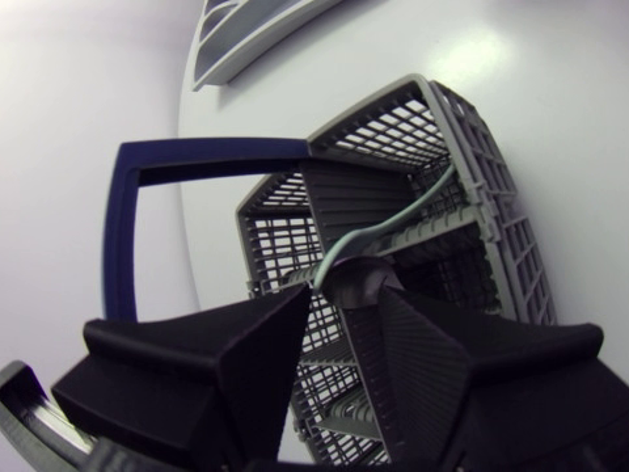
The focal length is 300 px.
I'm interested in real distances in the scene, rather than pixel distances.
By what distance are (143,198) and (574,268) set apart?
0.733m

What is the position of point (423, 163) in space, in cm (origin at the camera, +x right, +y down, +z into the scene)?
(7.2, -4.8, 18.2)

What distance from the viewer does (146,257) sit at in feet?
1.885

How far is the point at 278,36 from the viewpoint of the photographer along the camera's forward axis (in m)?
0.316

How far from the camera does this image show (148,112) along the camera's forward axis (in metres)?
0.638

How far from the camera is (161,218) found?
61.8cm

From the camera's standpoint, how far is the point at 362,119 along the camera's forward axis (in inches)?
4.62

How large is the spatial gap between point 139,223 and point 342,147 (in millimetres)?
598

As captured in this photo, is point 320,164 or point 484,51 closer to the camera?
point 320,164

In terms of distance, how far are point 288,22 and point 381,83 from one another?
15.5 cm

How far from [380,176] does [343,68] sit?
0.165 meters

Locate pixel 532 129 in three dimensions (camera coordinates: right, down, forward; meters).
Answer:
(0.146, -0.070, 0.151)

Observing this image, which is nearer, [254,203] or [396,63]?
[254,203]

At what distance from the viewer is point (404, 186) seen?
0.183m

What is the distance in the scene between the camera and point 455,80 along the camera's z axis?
0.187 metres

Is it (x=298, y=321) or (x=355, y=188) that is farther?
(x=355, y=188)

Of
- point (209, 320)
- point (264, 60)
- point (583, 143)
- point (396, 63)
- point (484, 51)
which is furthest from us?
point (264, 60)

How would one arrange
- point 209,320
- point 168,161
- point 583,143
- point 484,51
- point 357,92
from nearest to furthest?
point 209,320, point 168,161, point 583,143, point 484,51, point 357,92

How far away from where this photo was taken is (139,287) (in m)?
0.548

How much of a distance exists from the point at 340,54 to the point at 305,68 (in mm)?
53

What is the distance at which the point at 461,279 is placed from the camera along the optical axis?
182mm

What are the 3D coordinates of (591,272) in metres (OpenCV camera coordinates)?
(0.178, 0.028, 0.129)

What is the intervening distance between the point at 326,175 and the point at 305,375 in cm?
12.9
